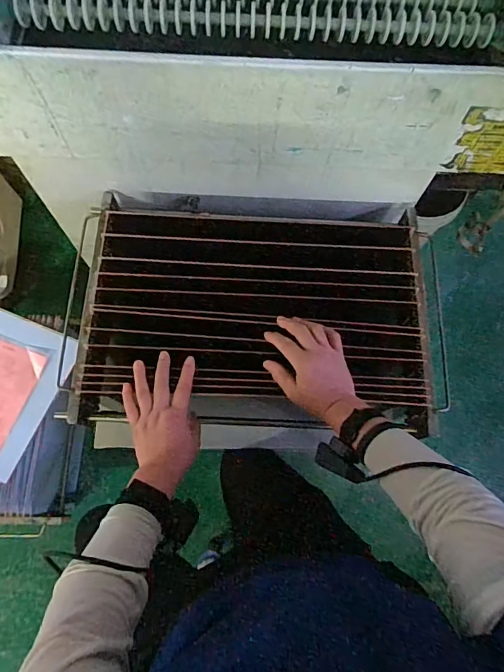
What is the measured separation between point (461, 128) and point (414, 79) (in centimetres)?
15.3

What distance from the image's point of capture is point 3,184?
1.52m

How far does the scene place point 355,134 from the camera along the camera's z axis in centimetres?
71.7

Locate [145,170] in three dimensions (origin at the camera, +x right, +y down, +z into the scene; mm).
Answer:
(-193, -299, 800)

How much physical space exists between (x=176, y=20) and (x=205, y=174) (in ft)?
0.81

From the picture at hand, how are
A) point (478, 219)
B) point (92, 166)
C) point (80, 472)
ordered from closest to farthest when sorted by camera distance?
point (92, 166)
point (478, 219)
point (80, 472)

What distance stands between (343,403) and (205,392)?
0.25 metres

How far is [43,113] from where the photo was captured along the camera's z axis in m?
0.68

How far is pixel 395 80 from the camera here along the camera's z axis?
0.61 m

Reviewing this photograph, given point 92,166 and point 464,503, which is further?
point 92,166

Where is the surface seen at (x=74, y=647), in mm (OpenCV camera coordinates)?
(-154, 269, 384)

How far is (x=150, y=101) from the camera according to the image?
648mm

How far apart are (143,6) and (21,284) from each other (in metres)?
1.33

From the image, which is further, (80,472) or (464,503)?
(80,472)

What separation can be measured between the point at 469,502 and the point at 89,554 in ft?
1.33

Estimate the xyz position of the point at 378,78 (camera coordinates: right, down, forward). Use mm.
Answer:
(173, -354, 609)

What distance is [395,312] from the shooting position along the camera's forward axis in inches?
33.96

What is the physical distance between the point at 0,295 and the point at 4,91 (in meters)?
1.07

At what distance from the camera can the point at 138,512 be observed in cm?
54.9

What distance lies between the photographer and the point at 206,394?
75.8 cm

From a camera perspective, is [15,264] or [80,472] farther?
[15,264]

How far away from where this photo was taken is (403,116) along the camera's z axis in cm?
67.5

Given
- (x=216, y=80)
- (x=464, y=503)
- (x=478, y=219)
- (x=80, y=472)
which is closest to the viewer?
(x=464, y=503)
